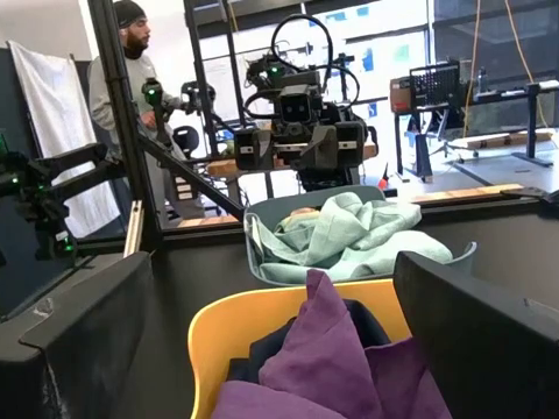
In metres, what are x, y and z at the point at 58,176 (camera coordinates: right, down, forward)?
(-0.487, -0.073, 0.796)

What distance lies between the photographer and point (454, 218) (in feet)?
2.271

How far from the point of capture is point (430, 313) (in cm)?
9.5

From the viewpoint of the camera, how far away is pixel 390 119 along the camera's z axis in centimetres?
309.0

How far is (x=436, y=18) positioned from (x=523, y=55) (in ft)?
2.343

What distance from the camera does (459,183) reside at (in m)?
2.788

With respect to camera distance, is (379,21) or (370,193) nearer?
(370,193)

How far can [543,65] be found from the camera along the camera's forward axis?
3002mm

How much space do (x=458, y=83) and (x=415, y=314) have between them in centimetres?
299.7

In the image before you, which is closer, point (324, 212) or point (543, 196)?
point (324, 212)

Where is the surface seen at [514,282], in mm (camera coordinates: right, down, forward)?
(270, 84, 460)

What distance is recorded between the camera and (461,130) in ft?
9.937

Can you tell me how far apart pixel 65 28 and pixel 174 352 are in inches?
93.69

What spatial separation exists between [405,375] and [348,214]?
0.213 metres

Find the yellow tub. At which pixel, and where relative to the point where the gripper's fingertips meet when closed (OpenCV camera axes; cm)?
(224, 320), offset (-4.0, 6.0, 15.4)

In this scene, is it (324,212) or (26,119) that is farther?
(26,119)

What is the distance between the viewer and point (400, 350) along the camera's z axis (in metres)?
0.215

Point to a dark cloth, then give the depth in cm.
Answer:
(266, 347), 24.8 cm

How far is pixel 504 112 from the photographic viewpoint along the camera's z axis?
3049 millimetres
